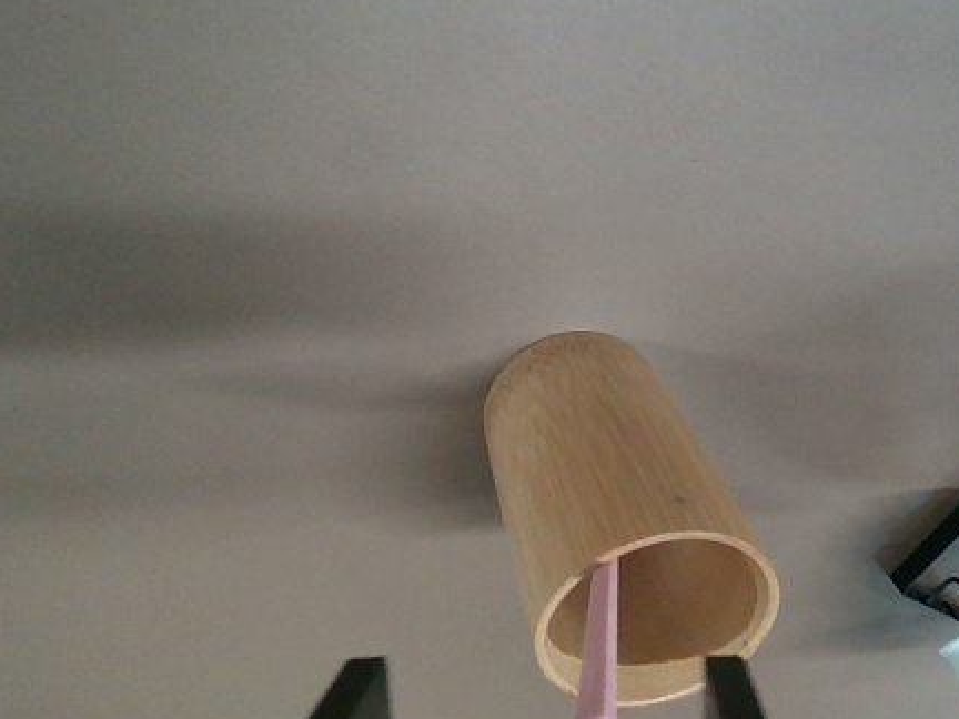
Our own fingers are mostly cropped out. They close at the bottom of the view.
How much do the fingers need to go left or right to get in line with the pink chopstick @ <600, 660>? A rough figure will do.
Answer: Maybe 1 centimetre to the right.
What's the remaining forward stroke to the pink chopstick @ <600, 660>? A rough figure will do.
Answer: About 3 centimetres along the axis.
